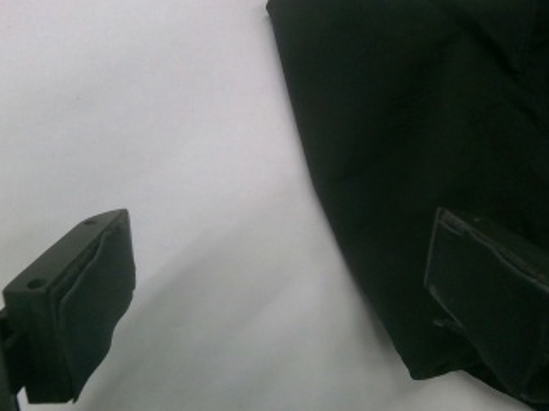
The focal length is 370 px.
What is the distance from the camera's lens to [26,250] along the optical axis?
121mm

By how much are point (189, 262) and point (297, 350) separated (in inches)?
1.97

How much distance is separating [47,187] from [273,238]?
0.289 feet

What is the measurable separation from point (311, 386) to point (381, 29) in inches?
6.65

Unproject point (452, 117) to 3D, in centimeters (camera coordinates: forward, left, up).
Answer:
(18.8, -8.6, 4.3)

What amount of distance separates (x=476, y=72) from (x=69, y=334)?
0.721 feet

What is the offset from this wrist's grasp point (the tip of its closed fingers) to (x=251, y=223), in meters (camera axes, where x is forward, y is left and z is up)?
(0.035, 0.010, 0.000)

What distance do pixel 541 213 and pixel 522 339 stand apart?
13.6 centimetres

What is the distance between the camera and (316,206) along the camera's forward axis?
0.158 m

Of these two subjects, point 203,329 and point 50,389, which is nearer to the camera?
point 50,389

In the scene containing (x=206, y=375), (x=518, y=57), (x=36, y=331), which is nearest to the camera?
(x=36, y=331)

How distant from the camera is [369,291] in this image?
0.137 m

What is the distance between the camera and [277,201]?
0.156 metres

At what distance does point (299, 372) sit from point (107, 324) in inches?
3.01

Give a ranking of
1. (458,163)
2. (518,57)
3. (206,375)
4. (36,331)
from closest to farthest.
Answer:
1. (36,331)
2. (206,375)
3. (458,163)
4. (518,57)

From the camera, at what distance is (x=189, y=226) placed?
5.55 inches

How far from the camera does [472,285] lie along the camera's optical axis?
8.3 cm

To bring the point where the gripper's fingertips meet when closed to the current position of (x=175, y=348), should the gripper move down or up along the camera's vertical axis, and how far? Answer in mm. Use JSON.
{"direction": "down", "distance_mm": 41}

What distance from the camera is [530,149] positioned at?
194 millimetres

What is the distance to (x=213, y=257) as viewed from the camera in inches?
5.46

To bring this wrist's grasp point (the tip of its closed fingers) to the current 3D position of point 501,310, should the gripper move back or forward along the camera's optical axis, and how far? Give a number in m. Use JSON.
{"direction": "back", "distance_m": 0.039}

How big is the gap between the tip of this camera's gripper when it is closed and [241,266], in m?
0.033

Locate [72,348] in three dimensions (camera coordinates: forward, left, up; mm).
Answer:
(65, 37, -26)

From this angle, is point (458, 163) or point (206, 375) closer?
point (206, 375)

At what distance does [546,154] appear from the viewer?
19.5cm

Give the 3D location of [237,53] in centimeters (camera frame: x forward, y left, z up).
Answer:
(18.2, 1.9, 7.5)

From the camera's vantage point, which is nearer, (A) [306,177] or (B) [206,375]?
(B) [206,375]
